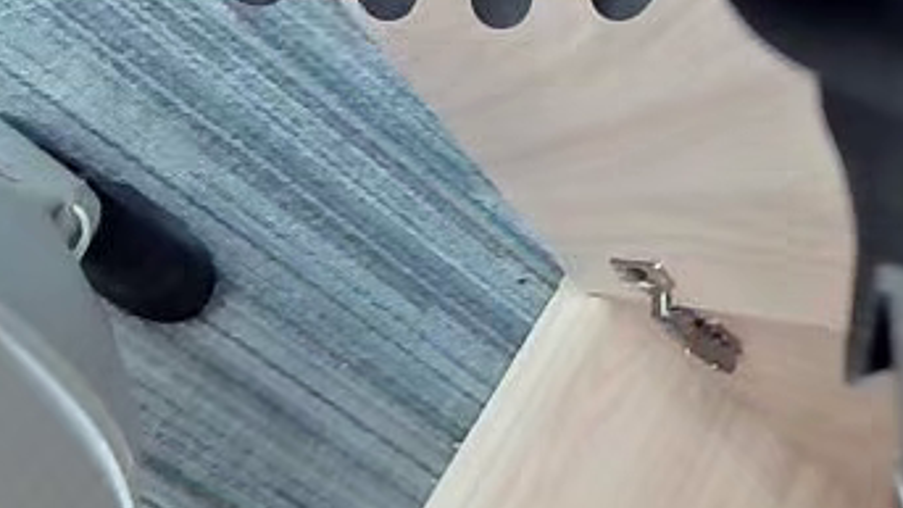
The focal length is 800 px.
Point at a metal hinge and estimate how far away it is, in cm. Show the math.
Location: (709, 340)
Edges: (623, 258), (735, 366)
Span in pixels = sqrt((735 - 623)^2 + (366 - 258)^2) = 156 px
Physical span: about 10.5 cm
Depth = focal length * physical span / span in pixels = 800 * 10.5 / 156 = 53.8 cm
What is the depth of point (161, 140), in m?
0.57
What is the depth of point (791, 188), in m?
0.34
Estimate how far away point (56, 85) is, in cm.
54.8
